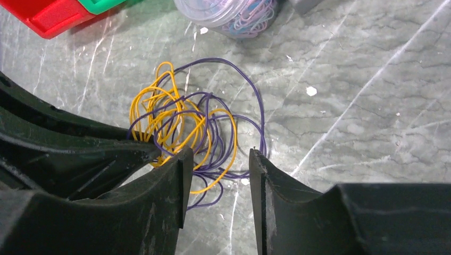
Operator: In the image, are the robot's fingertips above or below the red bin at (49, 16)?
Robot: below
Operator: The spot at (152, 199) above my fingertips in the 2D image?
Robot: no
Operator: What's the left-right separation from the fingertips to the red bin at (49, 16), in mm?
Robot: 211 mm left
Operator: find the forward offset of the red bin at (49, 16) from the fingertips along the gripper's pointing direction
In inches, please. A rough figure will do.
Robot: 8 in
